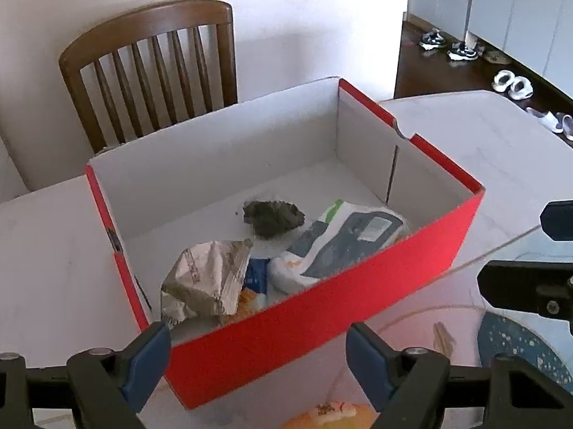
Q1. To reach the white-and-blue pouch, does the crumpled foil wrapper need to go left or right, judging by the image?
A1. right

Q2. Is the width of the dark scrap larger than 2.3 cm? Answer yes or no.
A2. yes

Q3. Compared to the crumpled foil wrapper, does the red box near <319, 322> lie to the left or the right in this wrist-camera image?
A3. right

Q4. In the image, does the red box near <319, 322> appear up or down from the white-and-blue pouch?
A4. down

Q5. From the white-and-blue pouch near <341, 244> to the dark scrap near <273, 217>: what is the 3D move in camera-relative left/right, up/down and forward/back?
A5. 6.0 cm to the left, 2.6 cm up and 3.3 cm forward

